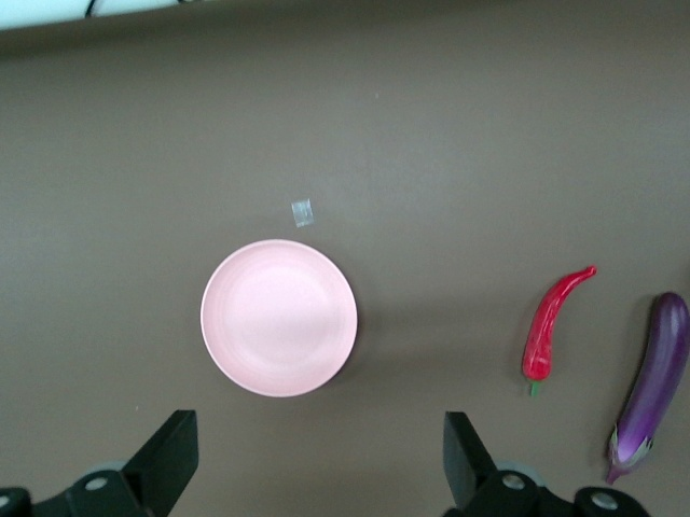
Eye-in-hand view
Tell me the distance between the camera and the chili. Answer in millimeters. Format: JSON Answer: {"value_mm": 504}
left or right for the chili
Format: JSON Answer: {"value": "right"}
